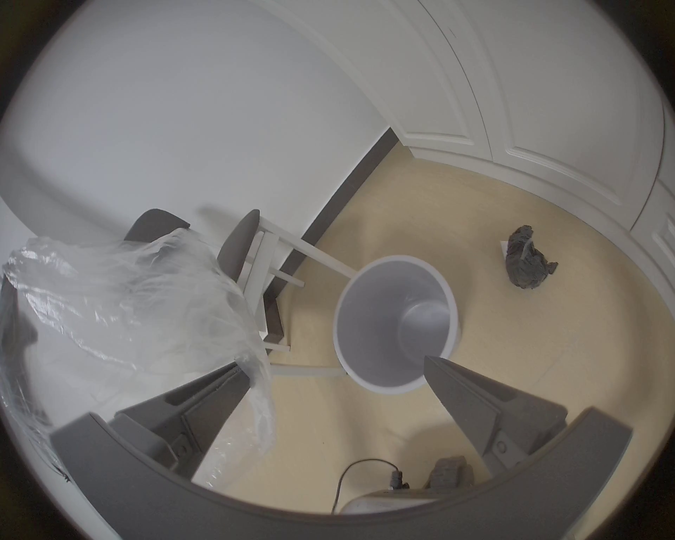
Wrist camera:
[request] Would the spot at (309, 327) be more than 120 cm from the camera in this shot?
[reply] No
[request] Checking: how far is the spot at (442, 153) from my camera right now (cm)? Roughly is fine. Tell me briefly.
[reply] Measured from the camera, the spot at (442, 153) is 52 cm away.
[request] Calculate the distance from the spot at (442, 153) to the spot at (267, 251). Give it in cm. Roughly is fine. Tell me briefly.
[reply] The distance from the spot at (442, 153) to the spot at (267, 251) is 67 cm.
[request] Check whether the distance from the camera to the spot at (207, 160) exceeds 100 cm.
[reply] No
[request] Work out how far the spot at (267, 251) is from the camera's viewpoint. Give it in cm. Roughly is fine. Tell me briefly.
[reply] The camera sees the spot at (267, 251) at a depth of 42 cm.
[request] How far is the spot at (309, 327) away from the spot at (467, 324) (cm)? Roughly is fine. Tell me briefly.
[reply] From the spot at (309, 327) to the spot at (467, 324) it is 61 cm.
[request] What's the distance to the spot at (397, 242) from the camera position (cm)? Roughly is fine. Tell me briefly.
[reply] The spot at (397, 242) sits 62 cm from the camera.
